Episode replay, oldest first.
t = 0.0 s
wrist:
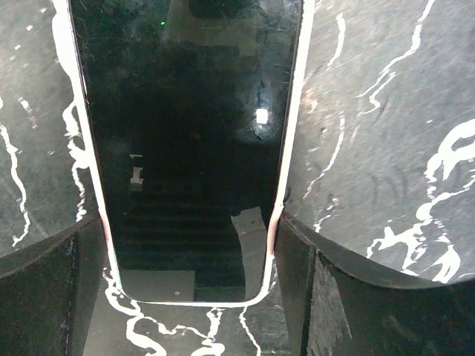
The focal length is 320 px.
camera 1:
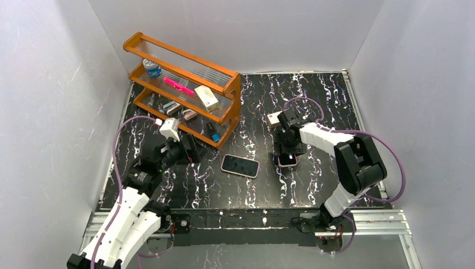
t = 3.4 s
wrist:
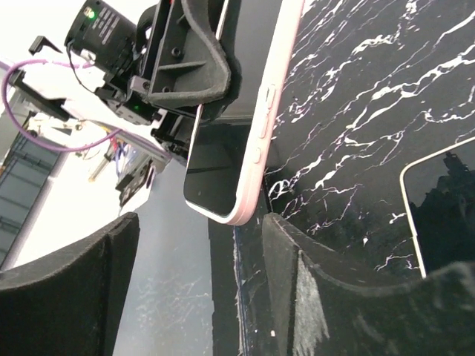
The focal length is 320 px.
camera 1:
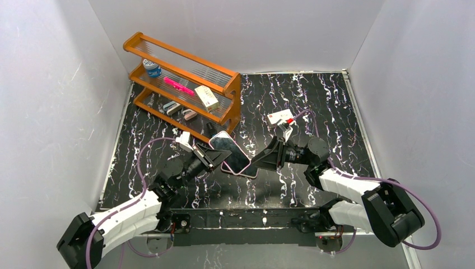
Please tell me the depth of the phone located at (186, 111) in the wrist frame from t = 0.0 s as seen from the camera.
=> 0.111 meters
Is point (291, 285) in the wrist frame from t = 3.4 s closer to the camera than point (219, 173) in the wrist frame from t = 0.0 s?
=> yes
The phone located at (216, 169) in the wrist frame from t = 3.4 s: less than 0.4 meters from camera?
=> yes
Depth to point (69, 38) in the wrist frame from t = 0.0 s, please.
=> 0.101 meters
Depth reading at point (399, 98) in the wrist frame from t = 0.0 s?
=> 0.125 meters
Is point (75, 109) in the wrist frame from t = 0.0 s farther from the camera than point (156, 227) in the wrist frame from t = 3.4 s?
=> no
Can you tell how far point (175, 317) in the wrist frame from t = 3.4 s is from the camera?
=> 0.482 meters
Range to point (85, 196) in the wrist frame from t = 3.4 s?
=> 1.449 meters
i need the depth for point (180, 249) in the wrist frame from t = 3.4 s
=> 0.573 meters
